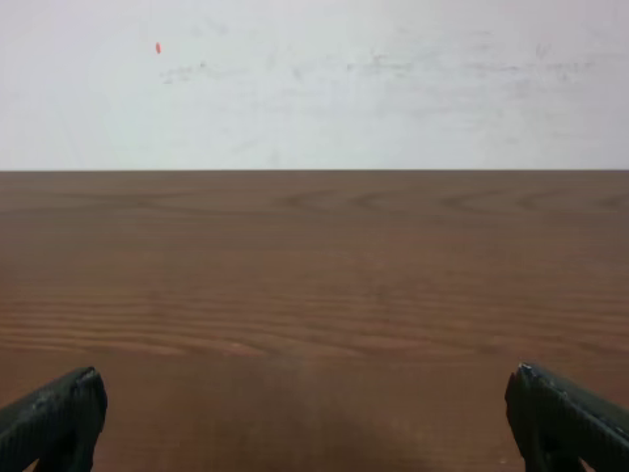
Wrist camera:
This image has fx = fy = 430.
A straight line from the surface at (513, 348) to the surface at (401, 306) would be 9.0 centimetres long.
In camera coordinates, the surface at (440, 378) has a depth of 29.8 centimetres.
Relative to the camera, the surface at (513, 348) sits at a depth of 32.2 centimetres.
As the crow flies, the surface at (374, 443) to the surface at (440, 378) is 7.2 centimetres.
